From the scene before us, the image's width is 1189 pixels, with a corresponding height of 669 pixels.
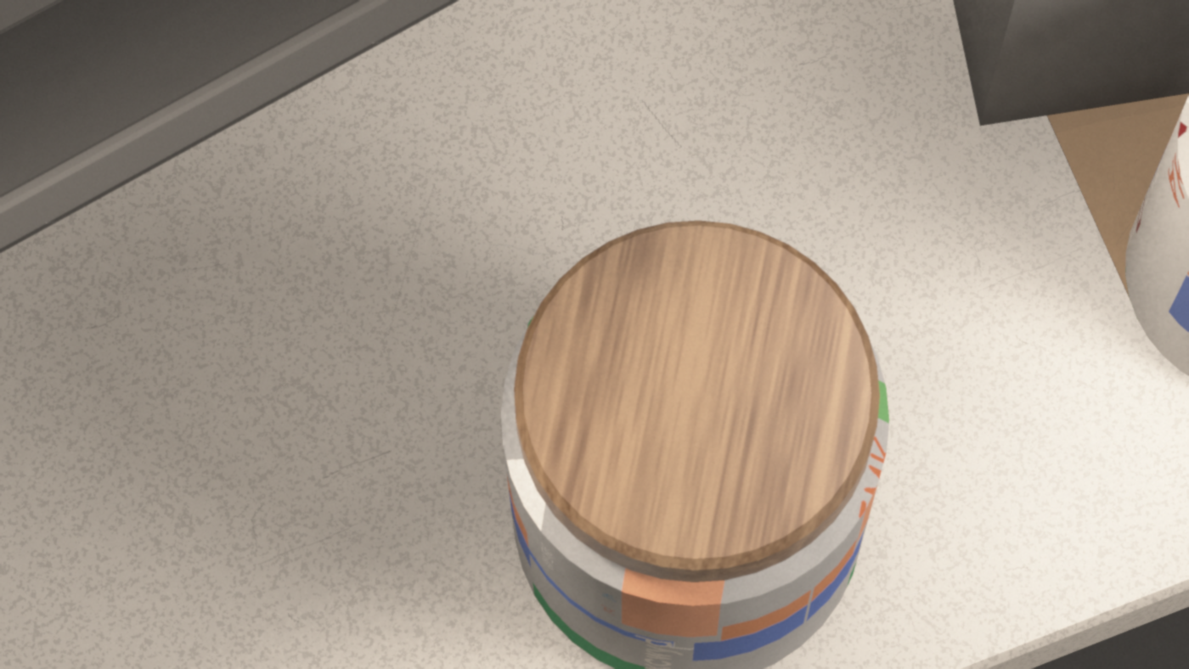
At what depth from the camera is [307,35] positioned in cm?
64.5

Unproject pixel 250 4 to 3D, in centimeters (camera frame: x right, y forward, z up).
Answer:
(-7.4, 70.2, 7.0)

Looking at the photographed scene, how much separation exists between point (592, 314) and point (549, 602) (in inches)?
3.77

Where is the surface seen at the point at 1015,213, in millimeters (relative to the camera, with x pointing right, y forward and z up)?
(107, 833, 31)

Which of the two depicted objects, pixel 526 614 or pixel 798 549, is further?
pixel 526 614

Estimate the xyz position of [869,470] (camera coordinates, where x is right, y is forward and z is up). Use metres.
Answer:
(0.060, 0.718, -0.030)

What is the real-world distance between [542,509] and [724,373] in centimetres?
5.0

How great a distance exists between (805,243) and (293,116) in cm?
13.5

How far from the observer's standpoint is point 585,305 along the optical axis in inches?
28.02

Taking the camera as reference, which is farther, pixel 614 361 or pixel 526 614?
pixel 526 614

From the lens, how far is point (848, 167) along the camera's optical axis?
83.7 cm

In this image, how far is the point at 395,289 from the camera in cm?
82.8

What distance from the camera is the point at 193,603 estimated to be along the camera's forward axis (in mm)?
804

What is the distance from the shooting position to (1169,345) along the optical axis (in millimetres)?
806

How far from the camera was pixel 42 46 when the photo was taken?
781 millimetres

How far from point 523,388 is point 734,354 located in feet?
0.151

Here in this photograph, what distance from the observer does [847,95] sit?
2.768 ft

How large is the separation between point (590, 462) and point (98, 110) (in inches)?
5.02

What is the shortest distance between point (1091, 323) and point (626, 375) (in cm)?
16.7

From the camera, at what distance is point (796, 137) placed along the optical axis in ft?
2.756

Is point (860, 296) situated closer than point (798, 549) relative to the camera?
No
